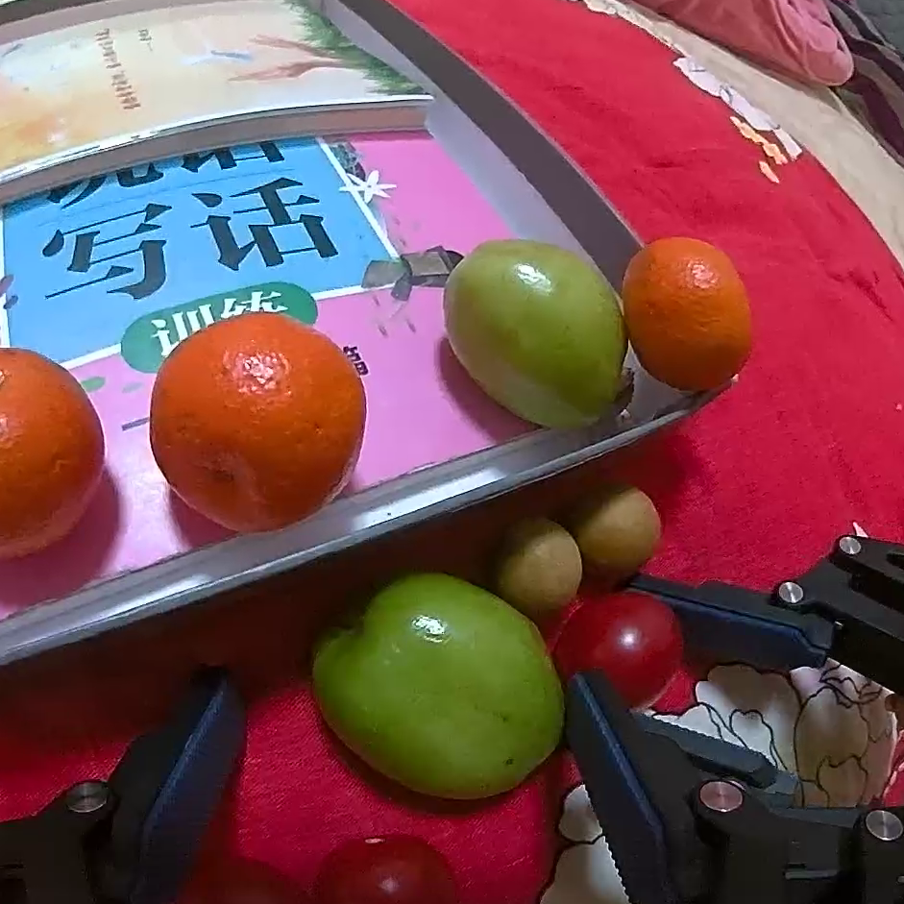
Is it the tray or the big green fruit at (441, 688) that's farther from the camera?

The tray.

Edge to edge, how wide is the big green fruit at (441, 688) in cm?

Roughly 4.4 centimeters.

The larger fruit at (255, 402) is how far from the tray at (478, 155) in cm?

Roughly 15.9 centimeters.

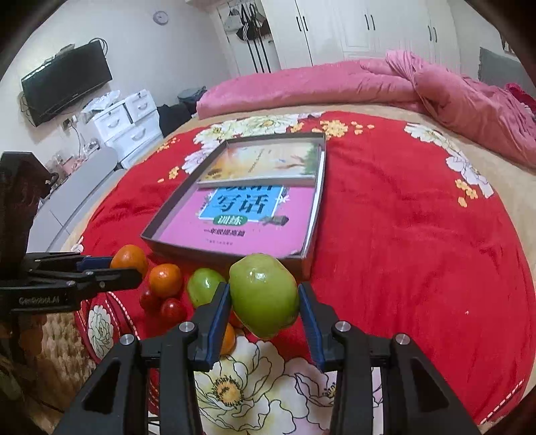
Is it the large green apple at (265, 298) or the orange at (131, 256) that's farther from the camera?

The orange.

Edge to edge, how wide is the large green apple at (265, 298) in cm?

Roughly 3.7 centimeters.

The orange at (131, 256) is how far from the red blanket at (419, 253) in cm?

Roughly 28.6 centimeters.

